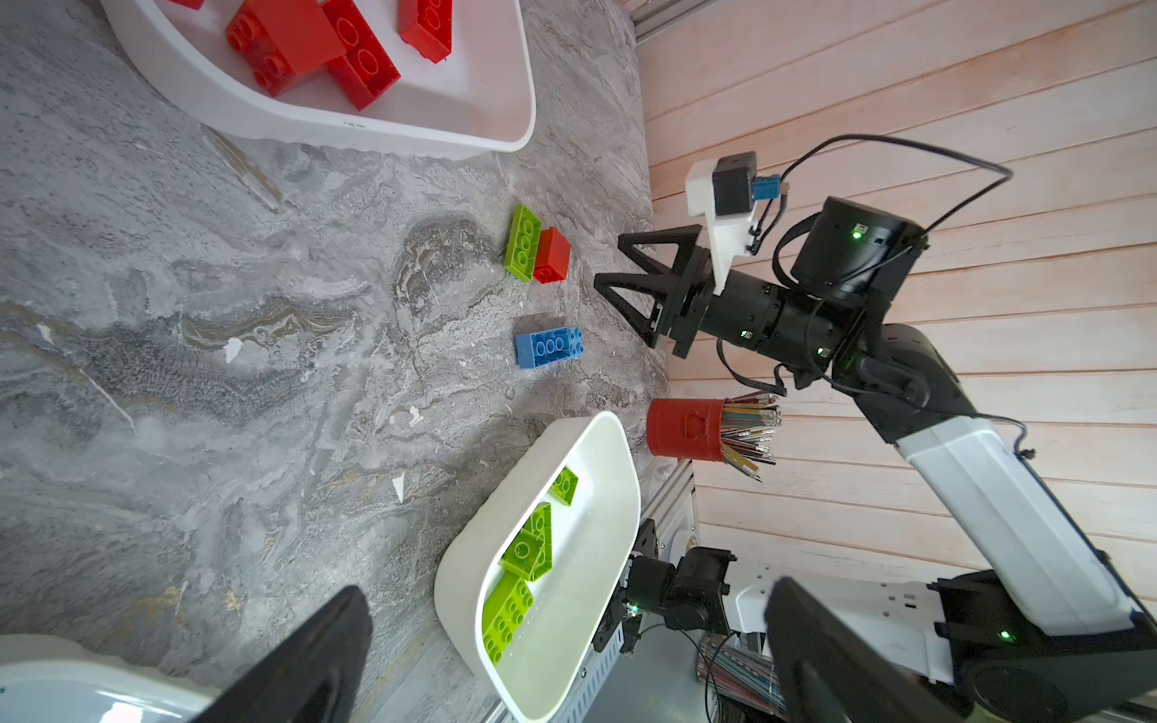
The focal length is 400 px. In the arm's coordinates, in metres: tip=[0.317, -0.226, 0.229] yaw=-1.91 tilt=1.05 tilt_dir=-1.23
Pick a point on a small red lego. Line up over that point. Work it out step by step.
Small red lego: at (283, 36)
Spot straight below the gripper: (238, 504)
Gap right in the image ≈ -0.010 m, ignoring height (the point only appears right of the landing spot because of the viewpoint)
Gap up in the image ≈ 0.226 m
Image right, in the arm's axes = (cos(yaw), sin(yaw)) = (cos(-1.91), sin(-1.91)) = (-0.333, -0.943)
Image up, in the arm's axes = (-sin(yaw), cos(yaw)) = (0.943, -0.333)
Move = gap right × image right + gap up × image up = -0.010 × (-0.333, -0.943) + 0.226 × (0.943, -0.333) = (0.216, -0.066) m
Target = tip + move = (0.317, -0.226) + (0.216, -0.066) = (0.533, -0.292) m
Distance to move = √(0.216² + (-0.066)²) = 0.226 m
Lined up before moving (within 0.02 m)? 0.226 ≥ 0.02, so no
